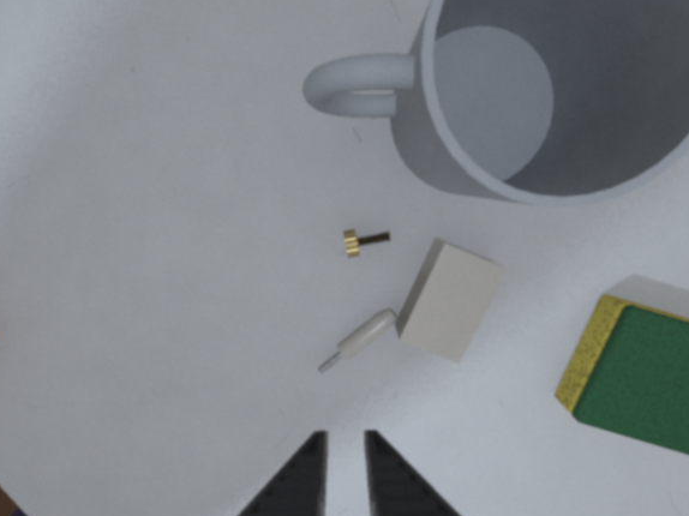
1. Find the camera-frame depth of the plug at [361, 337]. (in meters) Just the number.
0.206
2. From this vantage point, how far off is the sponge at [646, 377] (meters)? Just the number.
0.191
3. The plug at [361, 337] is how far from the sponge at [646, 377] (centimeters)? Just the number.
14.1
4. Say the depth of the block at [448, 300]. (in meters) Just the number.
0.189
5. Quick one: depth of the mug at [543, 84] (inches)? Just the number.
7.3
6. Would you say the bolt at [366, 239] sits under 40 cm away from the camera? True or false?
true
